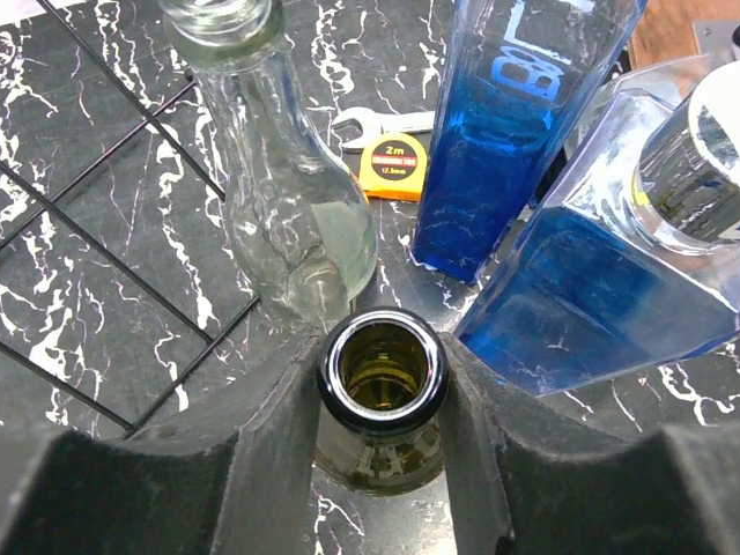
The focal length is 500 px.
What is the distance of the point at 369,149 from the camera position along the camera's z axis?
0.428 meters

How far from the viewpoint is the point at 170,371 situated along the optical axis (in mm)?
393

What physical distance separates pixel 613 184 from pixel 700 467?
4.36 inches

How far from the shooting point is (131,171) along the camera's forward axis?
44.7 centimetres

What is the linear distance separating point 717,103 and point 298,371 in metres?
0.102

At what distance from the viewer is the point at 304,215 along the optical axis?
0.223 meters

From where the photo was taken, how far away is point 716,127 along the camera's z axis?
95 millimetres

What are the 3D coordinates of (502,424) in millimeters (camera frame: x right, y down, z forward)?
(21, 23, 78)

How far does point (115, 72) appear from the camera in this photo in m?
0.481

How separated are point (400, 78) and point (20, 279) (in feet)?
1.232

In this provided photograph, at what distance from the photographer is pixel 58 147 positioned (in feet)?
1.496

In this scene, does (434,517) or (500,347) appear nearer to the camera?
(500,347)

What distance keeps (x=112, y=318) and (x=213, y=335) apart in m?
0.084

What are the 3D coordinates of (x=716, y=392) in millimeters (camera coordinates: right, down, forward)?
(270, 90, 377)

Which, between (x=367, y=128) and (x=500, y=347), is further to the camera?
(x=367, y=128)

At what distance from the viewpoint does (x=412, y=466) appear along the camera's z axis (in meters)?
0.189

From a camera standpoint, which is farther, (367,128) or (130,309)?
(367,128)

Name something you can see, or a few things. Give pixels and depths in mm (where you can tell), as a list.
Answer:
- clear flask (296, 197)
- orange tape measure (394, 162): 424 mm
- wine bottle (382, 372): 134 mm
